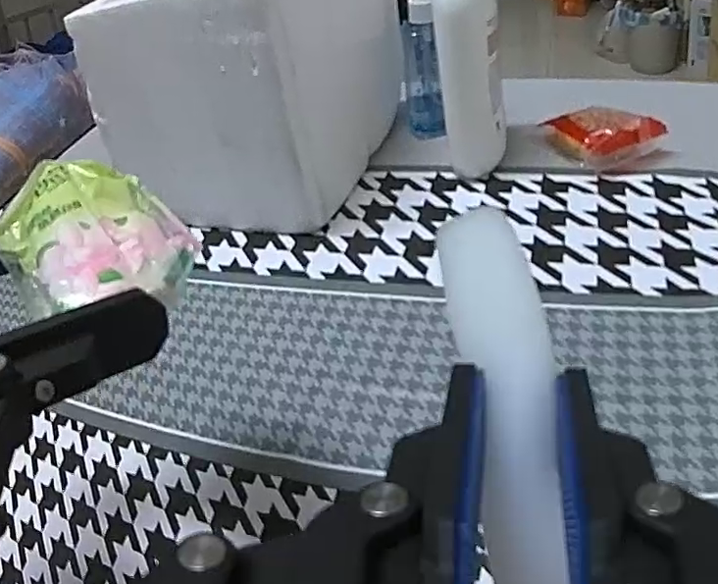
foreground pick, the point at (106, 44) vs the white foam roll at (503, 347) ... The white foam roll at (503, 347)
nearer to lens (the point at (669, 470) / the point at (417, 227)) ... The point at (669, 470)
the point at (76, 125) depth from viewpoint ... 148 cm
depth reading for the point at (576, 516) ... 8 cm
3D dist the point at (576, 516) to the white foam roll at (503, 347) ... 5 cm
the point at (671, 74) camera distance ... 217 cm
